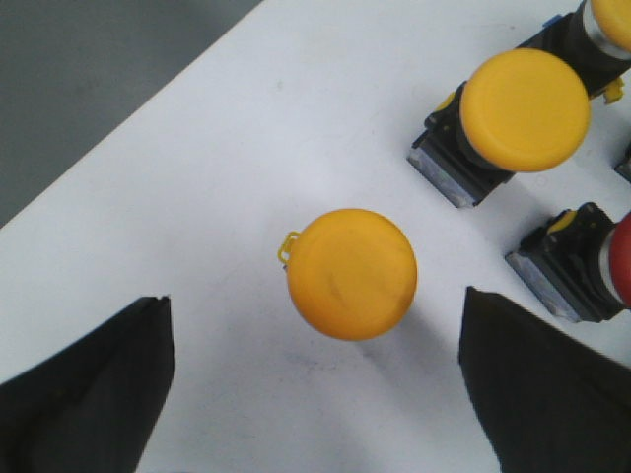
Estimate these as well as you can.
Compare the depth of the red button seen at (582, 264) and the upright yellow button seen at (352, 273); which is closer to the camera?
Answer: upright yellow button
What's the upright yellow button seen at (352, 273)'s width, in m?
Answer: 0.038
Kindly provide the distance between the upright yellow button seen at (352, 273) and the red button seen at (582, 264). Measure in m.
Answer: 0.084
